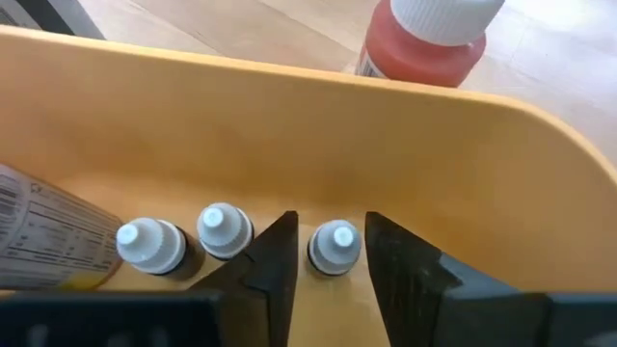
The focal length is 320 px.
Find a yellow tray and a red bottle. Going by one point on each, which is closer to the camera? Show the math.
Yellow tray: at (166, 131), depth ≈ 10.8 cm
Red bottle: at (425, 41), depth ≈ 8.3 cm
Depths: 8.3 < 10.8
Closer: red bottle
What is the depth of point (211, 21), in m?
0.193
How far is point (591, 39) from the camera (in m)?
0.198
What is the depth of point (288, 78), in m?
0.081
